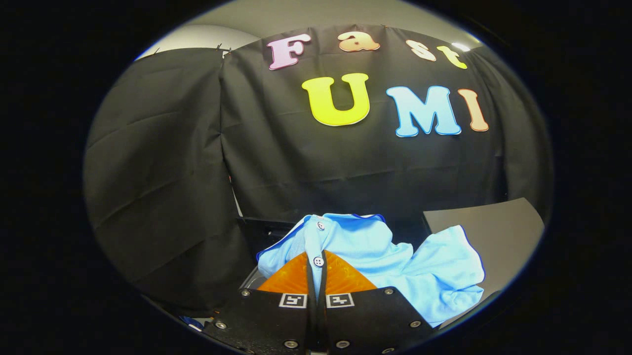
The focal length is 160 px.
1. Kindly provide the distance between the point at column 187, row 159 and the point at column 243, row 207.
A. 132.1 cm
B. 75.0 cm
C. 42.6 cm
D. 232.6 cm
C. 42.6 cm
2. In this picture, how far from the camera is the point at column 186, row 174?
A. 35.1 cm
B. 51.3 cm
B. 51.3 cm
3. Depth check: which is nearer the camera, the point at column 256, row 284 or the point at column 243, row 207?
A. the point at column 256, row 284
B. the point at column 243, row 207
A. the point at column 256, row 284
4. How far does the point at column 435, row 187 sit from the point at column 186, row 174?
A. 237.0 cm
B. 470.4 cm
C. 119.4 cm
C. 119.4 cm
